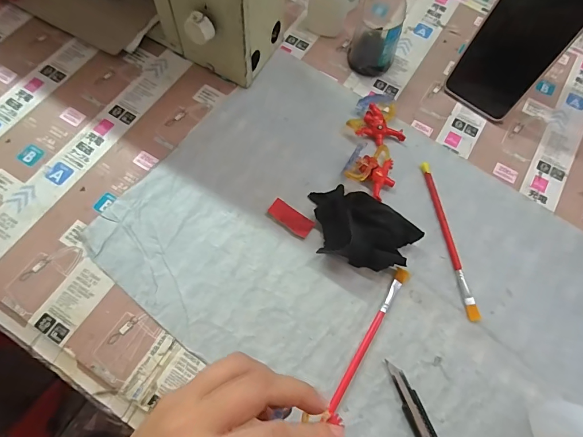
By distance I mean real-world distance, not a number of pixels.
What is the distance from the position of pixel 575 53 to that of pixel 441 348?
399 millimetres

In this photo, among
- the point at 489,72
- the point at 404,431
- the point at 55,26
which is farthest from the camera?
the point at 55,26

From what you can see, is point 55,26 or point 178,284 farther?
point 55,26

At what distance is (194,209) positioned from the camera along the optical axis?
0.339m

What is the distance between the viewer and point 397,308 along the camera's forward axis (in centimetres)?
31.6

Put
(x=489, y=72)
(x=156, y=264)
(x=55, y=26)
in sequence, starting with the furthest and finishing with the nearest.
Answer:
(x=55, y=26)
(x=489, y=72)
(x=156, y=264)

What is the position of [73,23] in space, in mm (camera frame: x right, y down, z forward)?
(-243, -217, 404)

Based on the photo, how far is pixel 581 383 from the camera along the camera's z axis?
298 mm

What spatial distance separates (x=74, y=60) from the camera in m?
0.399

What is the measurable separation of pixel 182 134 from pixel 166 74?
0.083 meters

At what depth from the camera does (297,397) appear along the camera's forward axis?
0.196 meters

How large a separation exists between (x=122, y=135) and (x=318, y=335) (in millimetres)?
274

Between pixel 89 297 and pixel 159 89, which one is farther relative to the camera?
pixel 159 89

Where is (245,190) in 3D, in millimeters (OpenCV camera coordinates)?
(-44, -27, 351)

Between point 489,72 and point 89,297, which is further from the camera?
point 489,72

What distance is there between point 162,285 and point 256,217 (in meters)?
0.102

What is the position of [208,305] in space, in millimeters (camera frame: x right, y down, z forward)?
(-70, 74, 307)

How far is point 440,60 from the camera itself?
42.6 centimetres

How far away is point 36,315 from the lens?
29.6 cm

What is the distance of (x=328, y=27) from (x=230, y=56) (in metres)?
0.134

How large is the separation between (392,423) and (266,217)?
0.198 meters

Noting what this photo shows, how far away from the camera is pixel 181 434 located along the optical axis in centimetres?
17.3

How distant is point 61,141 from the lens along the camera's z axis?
36.1cm
